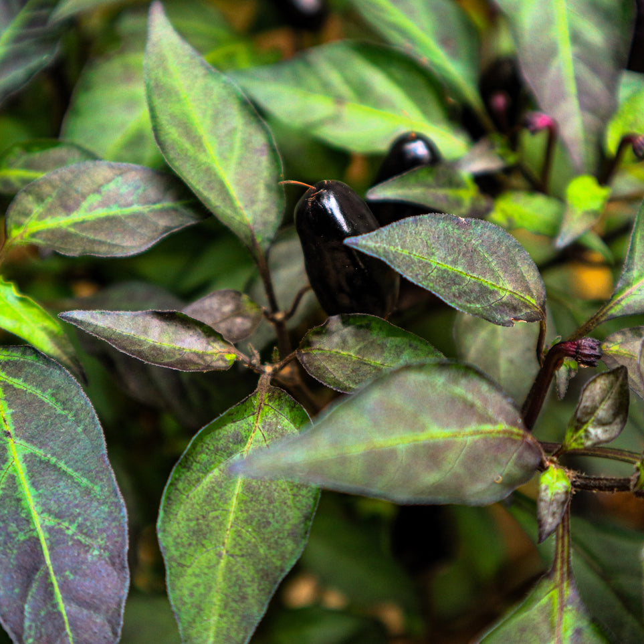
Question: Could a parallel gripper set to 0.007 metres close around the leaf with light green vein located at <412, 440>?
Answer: no

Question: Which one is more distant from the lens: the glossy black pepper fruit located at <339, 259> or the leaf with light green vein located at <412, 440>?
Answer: the glossy black pepper fruit

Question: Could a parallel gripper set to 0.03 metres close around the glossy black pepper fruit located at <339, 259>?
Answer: yes

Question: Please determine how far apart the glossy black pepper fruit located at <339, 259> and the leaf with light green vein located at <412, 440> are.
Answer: about 0.042 metres

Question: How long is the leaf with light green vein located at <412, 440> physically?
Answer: about 0.040 metres

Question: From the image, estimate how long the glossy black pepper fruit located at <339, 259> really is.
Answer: about 0.025 metres

